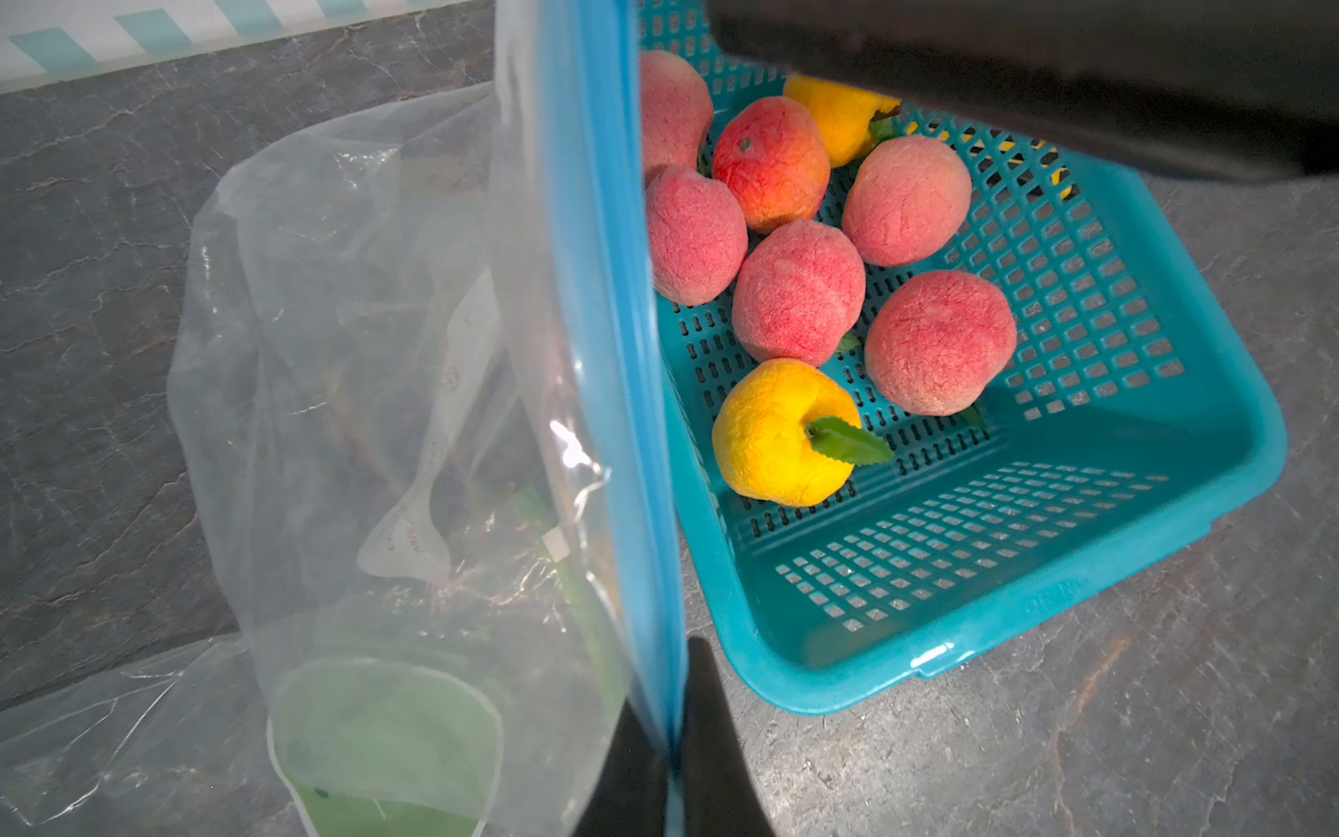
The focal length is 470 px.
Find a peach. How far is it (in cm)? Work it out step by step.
Location: (802, 274)
Endpoints: (737, 286), (863, 297)
Apparent size = √((863 − 737)² + (297 − 286)²) = 126 px
Real size ≈ 6.7 cm
Distance = focal length × real size / apparent size = 470 × 6.7 / 126 = 25.0 cm
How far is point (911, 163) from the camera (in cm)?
26.7
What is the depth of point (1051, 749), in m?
0.260
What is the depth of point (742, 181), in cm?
27.1
